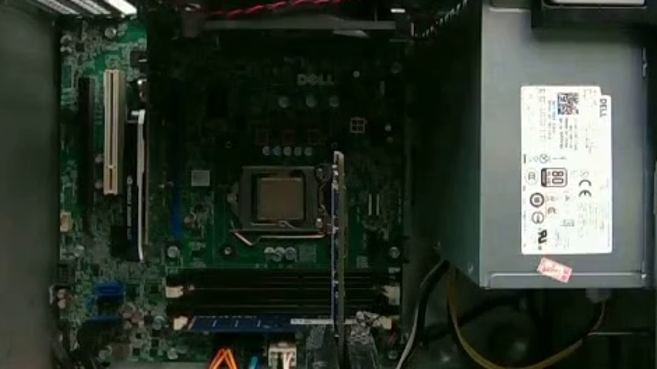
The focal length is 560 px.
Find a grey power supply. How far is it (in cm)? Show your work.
Pixel: (558, 155)
Edges: (538, 27), (538, 287)
Apparent size = 287 - 27 = 260 px
Real size: about 12.0 cm
Depth = focal length * real size / apparent size = 560 * 12.0 / 260 = 25.8 cm
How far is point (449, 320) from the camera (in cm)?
37.3
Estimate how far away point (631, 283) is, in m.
0.255
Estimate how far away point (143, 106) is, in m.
0.383
